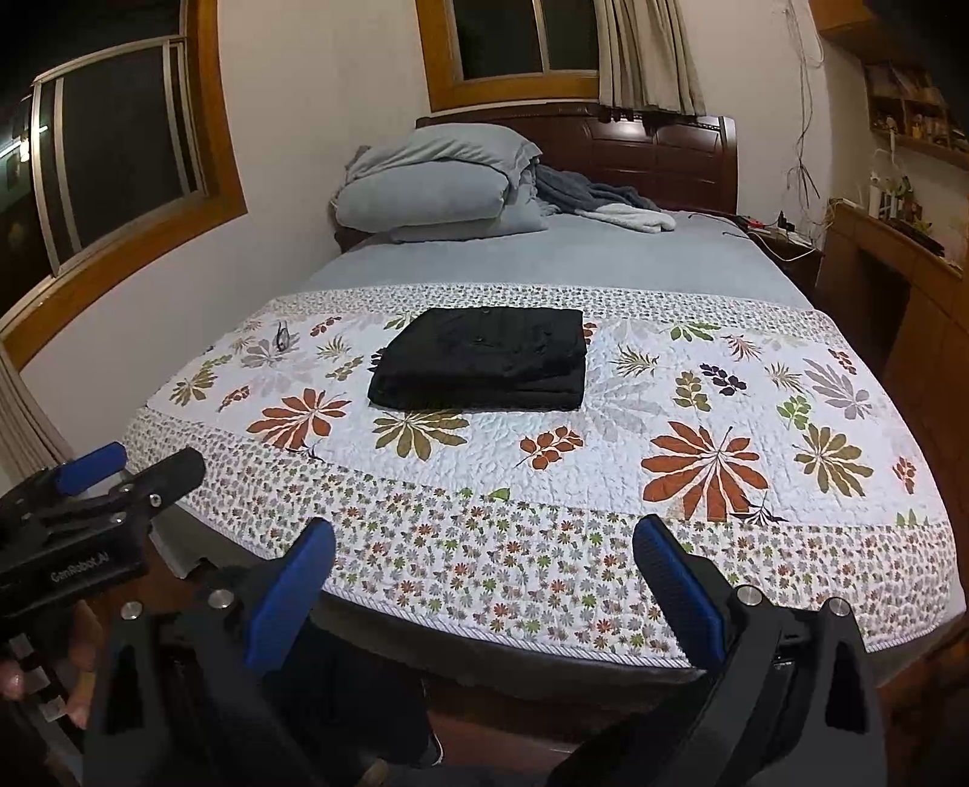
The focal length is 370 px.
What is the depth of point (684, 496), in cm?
37.0
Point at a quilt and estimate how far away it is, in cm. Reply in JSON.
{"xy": [696, 393], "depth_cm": 49.7}
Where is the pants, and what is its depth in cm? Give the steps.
Pixel: (484, 357)
Edges: (379, 359), (585, 358)
Size in the image = √((585 − 379)² + (359 − 358)²) = 206 px
Real size ≈ 31.6 cm
Depth = focal length × real size ÷ size in the image = 370 × 31.6 ÷ 206 = 56.8 cm
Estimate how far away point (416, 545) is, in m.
0.38
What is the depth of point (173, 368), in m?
1.14
